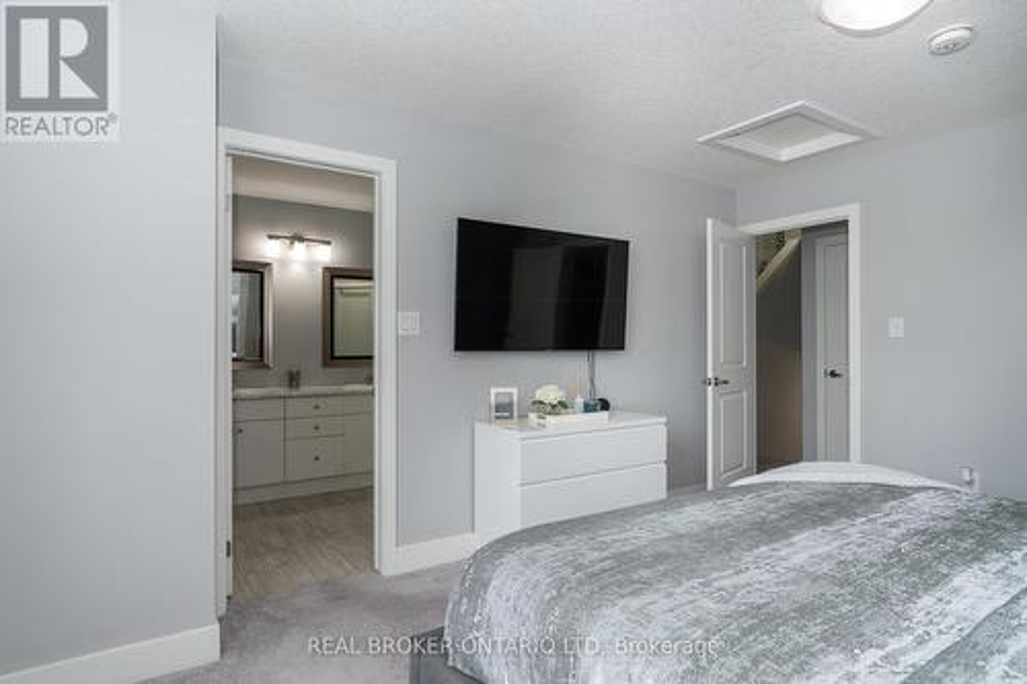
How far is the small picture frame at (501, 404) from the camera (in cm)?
335.2
